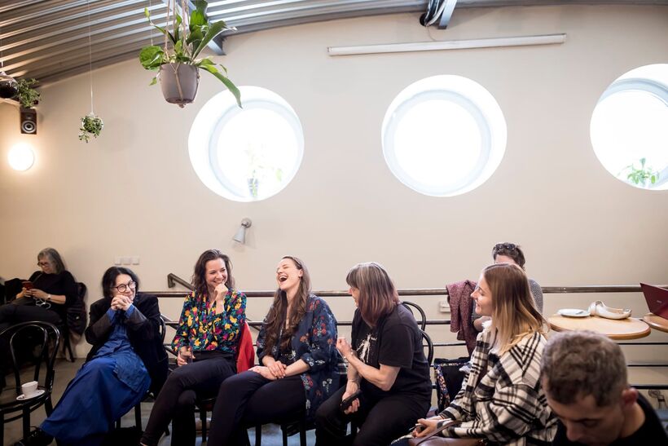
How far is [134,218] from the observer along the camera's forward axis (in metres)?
4.93

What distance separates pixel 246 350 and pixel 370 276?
98cm

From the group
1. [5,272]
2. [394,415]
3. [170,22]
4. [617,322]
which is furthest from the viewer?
[5,272]

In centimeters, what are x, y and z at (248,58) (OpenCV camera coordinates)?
(-88, -170, 474)

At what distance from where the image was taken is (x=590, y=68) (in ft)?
14.5

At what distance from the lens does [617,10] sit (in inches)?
175

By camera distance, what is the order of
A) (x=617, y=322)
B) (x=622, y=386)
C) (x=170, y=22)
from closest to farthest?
(x=622, y=386)
(x=617, y=322)
(x=170, y=22)

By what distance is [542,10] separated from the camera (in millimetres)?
4453

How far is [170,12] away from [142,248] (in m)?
2.39

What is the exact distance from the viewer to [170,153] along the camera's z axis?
4.86 metres

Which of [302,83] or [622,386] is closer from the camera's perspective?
[622,386]

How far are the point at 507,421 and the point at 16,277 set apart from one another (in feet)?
18.1

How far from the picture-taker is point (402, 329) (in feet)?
7.31

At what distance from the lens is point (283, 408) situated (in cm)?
240

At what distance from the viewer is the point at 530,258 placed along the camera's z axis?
4.47m

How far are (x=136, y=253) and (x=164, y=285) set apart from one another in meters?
0.46

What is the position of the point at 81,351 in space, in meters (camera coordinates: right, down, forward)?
(-2.76, 1.40, 5.02)

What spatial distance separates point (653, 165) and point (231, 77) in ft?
14.8

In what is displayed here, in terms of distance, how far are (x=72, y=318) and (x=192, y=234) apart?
1481 millimetres

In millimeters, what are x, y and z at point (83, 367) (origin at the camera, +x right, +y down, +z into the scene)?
(-1500, 863, 2740)

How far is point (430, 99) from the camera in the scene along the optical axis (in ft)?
16.2

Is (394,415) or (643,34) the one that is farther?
(643,34)

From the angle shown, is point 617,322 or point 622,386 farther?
point 617,322
